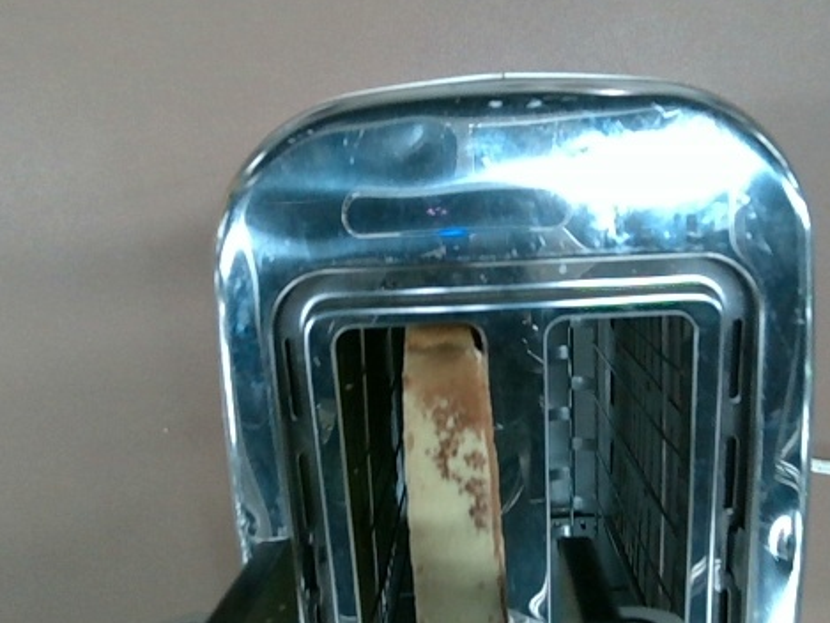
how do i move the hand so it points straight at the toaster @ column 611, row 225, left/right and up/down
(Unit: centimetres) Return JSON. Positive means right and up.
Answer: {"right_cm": 4.4, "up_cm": 8.1}
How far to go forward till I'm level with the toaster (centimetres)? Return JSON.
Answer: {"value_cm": 0.5}
